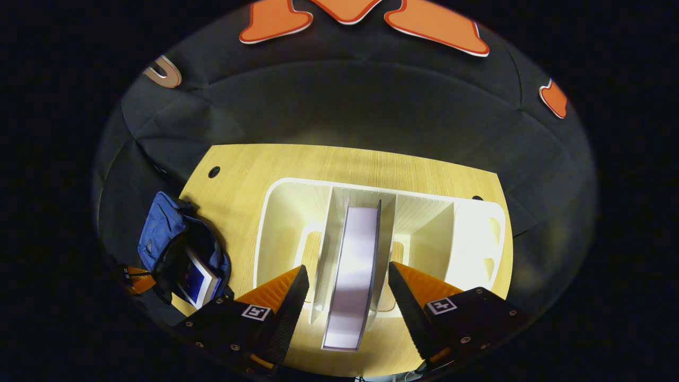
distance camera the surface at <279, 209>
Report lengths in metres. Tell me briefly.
Depth: 0.259 m.

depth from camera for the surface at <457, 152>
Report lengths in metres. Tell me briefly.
It's roughly 0.339 m from the lens.

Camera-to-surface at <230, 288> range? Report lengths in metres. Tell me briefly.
It's roughly 0.294 m from the lens.

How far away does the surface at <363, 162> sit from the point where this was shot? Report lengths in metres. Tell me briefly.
Somewhere near 0.435 m.

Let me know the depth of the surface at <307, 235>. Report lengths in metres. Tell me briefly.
0.365 m or so.

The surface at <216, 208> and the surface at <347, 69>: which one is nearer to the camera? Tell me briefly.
The surface at <347, 69> is the nearer one.

